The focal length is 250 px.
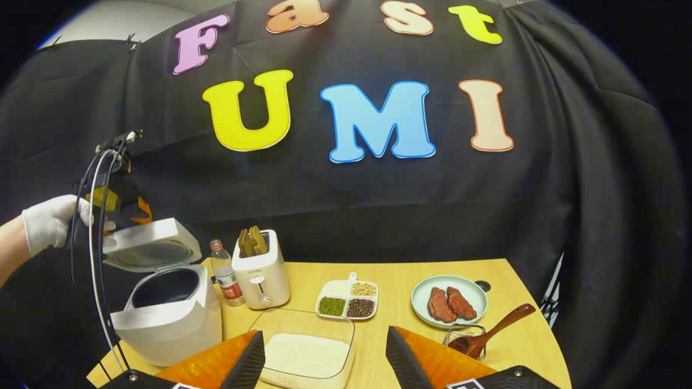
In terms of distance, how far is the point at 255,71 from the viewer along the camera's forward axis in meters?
0.726

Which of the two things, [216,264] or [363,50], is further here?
[363,50]

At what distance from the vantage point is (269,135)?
0.777 meters

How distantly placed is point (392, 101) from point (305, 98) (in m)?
0.278

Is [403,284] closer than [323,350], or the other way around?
[323,350]

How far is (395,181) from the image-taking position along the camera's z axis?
804 mm

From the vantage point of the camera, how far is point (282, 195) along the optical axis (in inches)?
32.75

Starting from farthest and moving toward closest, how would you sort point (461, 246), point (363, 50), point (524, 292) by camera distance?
point (461, 246) > point (363, 50) > point (524, 292)

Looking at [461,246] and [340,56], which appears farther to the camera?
[461,246]

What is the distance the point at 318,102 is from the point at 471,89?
1.743 feet

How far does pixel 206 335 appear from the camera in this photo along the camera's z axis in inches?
14.32

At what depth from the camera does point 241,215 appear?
84.8 centimetres

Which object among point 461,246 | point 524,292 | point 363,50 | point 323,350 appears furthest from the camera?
point 461,246

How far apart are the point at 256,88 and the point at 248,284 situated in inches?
27.86

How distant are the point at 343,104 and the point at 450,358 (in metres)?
0.794

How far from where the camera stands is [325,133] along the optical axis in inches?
30.69

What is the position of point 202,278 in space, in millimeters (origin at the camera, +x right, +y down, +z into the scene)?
(-337, 214, 472)

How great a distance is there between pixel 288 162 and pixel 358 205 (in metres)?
0.287

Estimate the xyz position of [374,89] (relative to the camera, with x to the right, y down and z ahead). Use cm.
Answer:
(9.9, -39.4, 74.0)

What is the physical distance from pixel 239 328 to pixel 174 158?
737mm

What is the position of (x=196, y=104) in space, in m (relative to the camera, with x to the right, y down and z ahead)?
(-0.538, -0.412, 0.739)

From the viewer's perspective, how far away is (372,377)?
0.340 metres

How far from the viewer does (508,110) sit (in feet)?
2.311
